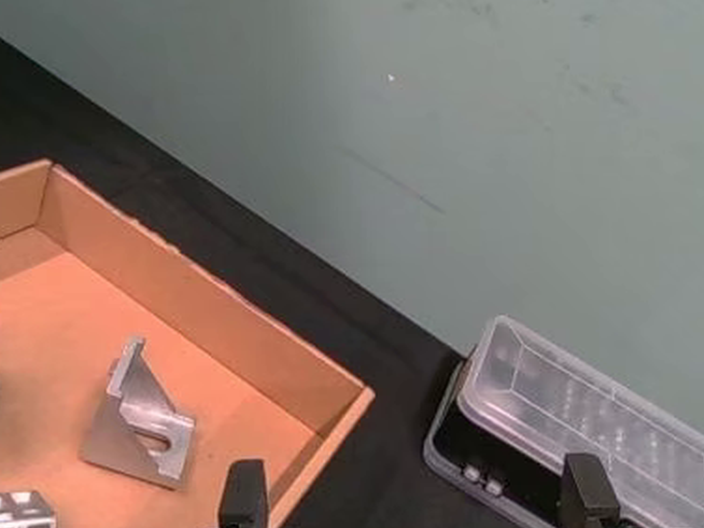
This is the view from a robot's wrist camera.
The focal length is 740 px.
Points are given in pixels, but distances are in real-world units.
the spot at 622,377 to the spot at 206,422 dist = 0.51 metres
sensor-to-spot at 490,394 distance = 0.36 metres
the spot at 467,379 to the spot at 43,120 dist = 0.31 metres
